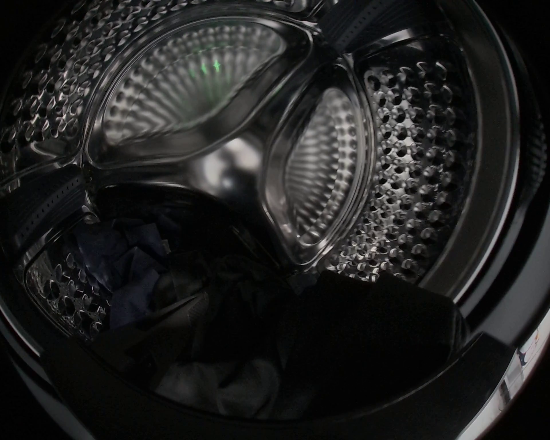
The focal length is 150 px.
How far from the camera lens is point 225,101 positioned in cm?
13.8

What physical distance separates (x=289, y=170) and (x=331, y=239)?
0.16 metres

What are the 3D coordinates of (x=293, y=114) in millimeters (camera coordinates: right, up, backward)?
(23, 134, -165)

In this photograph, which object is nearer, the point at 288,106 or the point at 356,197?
the point at 288,106

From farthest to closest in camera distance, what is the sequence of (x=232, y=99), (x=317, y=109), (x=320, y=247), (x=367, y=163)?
(x=320, y=247)
(x=367, y=163)
(x=317, y=109)
(x=232, y=99)

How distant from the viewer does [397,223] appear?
0.622 feet

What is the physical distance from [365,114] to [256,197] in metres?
0.23

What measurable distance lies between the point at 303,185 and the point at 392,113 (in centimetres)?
18.2

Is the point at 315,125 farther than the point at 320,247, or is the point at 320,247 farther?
the point at 320,247

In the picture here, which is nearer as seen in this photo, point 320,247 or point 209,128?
point 209,128

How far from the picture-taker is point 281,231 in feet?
0.78

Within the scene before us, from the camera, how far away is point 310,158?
211mm

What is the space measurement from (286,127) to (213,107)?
0.09 m

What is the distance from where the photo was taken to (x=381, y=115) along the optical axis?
17.1 cm

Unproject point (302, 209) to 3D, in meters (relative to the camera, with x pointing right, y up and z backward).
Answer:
(0.046, 0.017, -0.248)

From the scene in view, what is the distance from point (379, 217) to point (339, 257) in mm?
102

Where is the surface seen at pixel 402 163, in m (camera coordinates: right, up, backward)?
(0.191, 0.084, -0.172)

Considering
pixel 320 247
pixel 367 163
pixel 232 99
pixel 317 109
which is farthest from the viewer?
pixel 320 247

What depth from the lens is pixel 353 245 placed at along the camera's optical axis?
0.25 metres

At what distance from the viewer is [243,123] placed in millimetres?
149

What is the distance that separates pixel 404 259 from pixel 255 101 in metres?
0.29

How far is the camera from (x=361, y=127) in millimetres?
211

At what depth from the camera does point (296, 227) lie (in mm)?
256
